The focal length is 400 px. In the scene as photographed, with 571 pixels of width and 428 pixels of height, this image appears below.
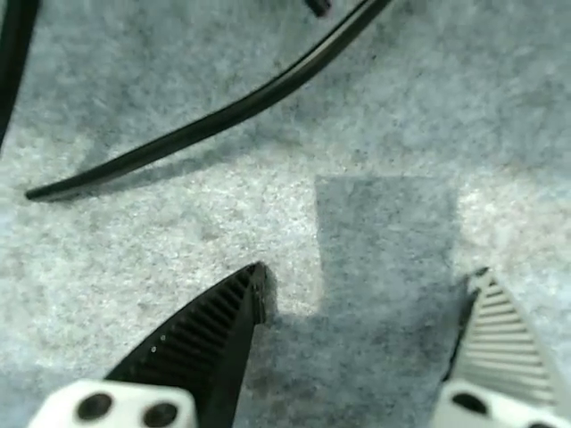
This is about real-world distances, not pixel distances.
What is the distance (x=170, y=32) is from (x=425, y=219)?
9.7 centimetres

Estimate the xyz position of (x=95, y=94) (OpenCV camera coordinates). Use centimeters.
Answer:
(-6.0, -3.8, 12.7)

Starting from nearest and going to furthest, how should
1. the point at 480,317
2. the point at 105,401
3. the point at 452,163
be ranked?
the point at 105,401 < the point at 480,317 < the point at 452,163

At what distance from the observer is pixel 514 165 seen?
123 millimetres

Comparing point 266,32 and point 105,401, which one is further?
point 266,32

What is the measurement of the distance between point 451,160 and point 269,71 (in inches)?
2.41

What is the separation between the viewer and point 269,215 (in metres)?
0.130

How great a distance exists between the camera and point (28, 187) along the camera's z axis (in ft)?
0.440

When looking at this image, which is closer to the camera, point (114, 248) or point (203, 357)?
point (203, 357)

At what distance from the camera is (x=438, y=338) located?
0.137 m

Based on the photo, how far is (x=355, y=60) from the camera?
0.118m

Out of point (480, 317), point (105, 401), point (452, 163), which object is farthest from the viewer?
point (452, 163)

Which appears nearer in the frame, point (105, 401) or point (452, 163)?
point (105, 401)

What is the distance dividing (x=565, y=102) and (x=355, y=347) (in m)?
0.100

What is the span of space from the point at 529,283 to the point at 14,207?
172 millimetres

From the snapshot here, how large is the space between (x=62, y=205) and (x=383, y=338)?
116 millimetres

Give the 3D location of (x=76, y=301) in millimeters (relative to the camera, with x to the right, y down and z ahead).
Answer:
(-73, 30, 141)

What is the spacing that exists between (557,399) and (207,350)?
7.2cm

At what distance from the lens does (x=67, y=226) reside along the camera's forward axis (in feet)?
0.441

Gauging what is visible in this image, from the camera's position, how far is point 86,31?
0.401ft

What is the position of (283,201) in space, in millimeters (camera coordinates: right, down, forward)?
(-1, -4, 129)

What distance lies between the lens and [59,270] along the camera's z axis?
139mm

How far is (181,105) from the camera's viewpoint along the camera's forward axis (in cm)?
12.6
